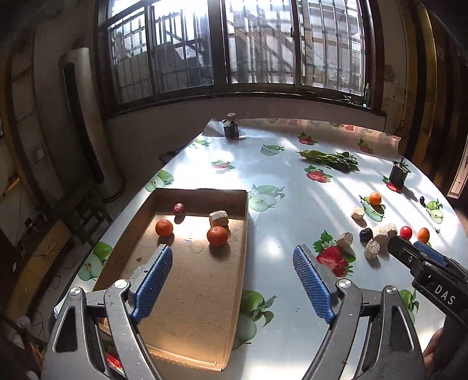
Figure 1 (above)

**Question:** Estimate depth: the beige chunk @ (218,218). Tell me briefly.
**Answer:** Estimated at 30.0 cm.

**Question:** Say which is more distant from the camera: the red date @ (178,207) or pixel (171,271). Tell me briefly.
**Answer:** The red date @ (178,207) is further away.

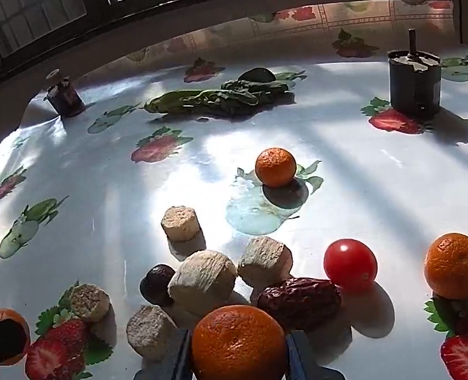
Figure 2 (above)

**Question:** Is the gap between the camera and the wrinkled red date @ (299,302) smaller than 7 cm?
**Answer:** nope

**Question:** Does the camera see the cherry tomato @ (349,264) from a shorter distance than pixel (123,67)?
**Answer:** yep

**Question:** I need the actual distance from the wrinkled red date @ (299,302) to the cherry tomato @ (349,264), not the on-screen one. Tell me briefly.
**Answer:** 3.4 cm or so.

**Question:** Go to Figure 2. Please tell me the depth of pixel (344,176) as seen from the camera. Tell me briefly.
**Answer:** Maybe 27.4 cm.

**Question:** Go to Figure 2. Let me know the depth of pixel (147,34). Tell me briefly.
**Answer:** Pixel (147,34) sits about 121.0 cm away.

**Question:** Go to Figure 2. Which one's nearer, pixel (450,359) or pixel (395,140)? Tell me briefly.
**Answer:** Pixel (450,359) is nearer.

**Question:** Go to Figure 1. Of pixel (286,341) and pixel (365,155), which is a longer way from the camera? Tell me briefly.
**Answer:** Pixel (365,155) sits farther back.

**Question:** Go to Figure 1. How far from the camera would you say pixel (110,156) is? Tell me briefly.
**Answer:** Somewhere near 159.7 cm.

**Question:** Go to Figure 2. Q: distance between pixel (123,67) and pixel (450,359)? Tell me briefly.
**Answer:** I get 71.8 cm.

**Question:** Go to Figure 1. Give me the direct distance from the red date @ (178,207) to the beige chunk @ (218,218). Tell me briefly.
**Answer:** They're about 8.9 cm apart.

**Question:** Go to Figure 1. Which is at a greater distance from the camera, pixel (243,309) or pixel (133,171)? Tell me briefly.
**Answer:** Pixel (133,171), it's more distant.

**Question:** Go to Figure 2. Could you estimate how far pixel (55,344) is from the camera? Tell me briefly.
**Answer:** It's about 20.2 cm away.

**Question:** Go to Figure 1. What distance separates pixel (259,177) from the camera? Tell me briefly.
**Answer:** Estimated at 44.4 cm.

